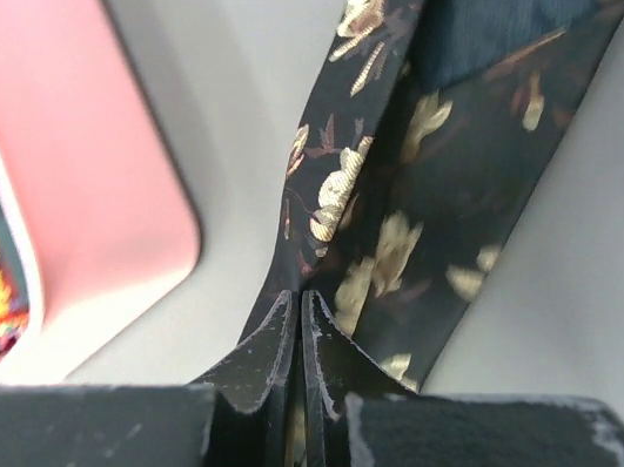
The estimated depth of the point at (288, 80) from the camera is 7.2 inches.
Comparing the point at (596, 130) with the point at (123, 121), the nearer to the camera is the point at (596, 130).
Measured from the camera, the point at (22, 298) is 8.3 inches away.
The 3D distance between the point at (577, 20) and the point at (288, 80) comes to 4.0 inches.
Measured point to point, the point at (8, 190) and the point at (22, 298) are 2.6 inches apart.
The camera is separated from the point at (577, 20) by 4.5 inches.
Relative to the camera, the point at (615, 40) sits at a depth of 4.4 inches.
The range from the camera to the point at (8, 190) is 6.6 inches.
